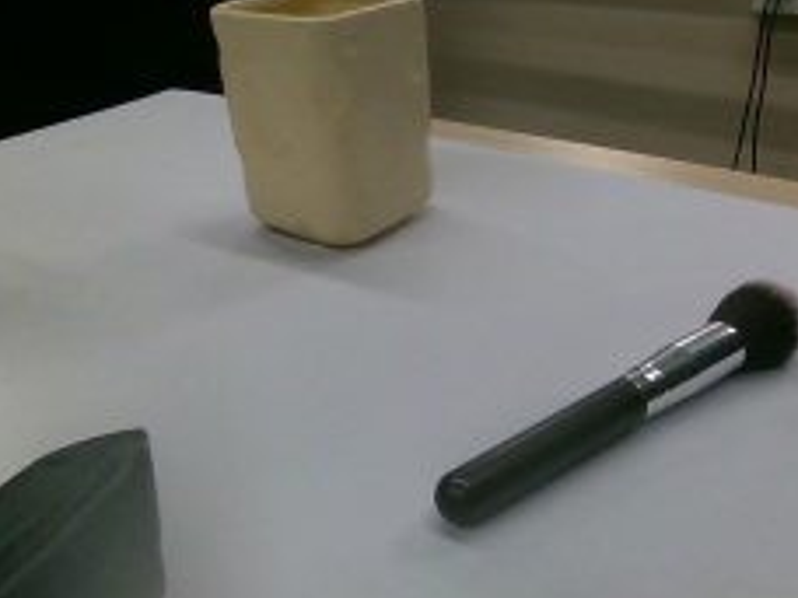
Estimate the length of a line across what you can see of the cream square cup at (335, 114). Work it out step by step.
Physical span ≈ 9.5 cm
Opposite edges: (231, 121), (427, 109)
Apparent span = √((427 − 231)² + (121 − 109)²) = 196 px
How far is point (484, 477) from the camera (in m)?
0.225
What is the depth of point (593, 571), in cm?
21.2
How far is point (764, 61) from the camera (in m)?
1.353
